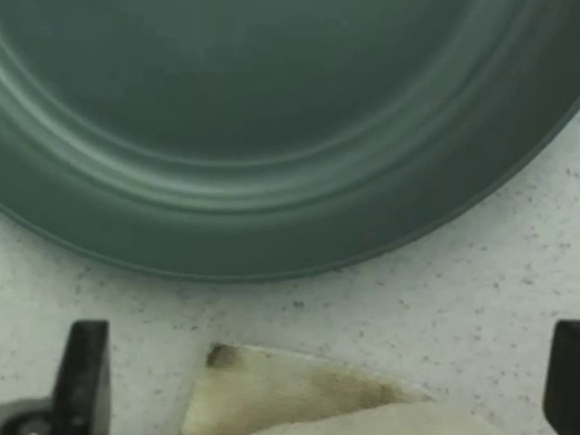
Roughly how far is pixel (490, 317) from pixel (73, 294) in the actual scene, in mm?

155 millimetres.

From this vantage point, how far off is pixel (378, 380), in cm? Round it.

31 centimetres.

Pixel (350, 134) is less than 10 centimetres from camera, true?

No.

